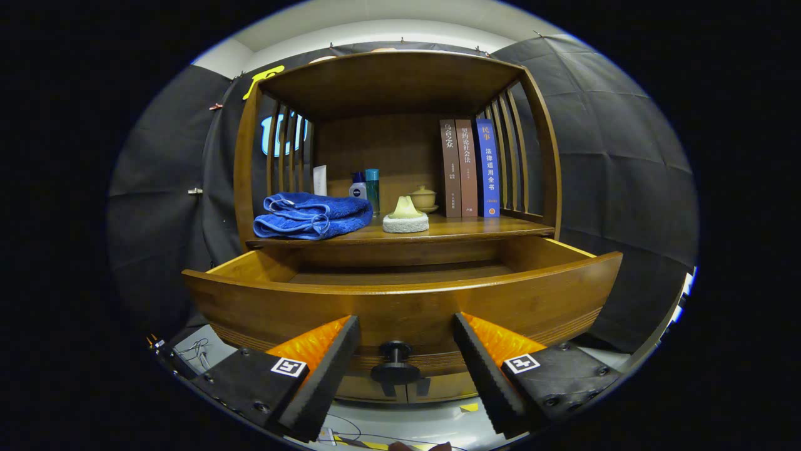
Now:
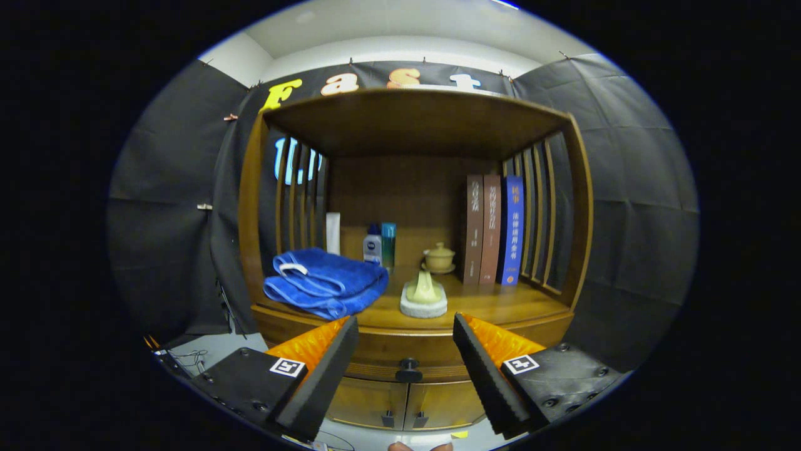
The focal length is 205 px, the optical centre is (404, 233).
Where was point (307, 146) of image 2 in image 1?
[295, 111]
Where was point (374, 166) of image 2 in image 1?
[356, 125]
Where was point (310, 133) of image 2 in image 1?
[298, 98]
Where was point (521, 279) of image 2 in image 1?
[503, 212]
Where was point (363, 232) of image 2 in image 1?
[348, 182]
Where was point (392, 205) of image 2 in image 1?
[374, 157]
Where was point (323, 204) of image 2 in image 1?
[310, 162]
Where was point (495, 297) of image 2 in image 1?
[479, 223]
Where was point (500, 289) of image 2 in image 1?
[482, 219]
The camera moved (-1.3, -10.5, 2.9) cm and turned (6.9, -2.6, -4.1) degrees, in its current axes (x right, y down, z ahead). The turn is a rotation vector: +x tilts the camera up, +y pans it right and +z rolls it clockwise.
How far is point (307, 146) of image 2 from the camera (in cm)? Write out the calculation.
Same point in image 1: (295, 111)
Lens distortion: too large to triangulate
Depth ≈ 42.3 cm
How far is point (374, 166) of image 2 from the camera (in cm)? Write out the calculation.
Same point in image 1: (356, 125)
Lens distortion: too large to triangulate
Depth ≈ 57.3 cm
